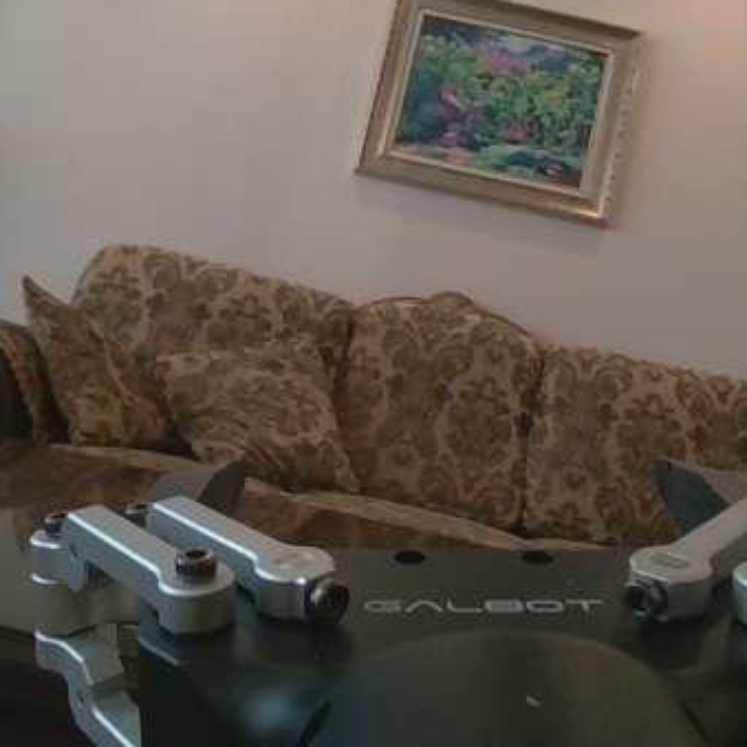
Check whether the width of the framed painting is under 2 meters. Return a boolean.
Answer: true
What distance is the patterned sofa from the camera at, in meters? Roughly is fine. Number only.
Answer: 2.2
Let me check the distance from the patterned sofa to the framed painting. Answer in meters. Roughly is fine. Number only.
Answer: 1.0
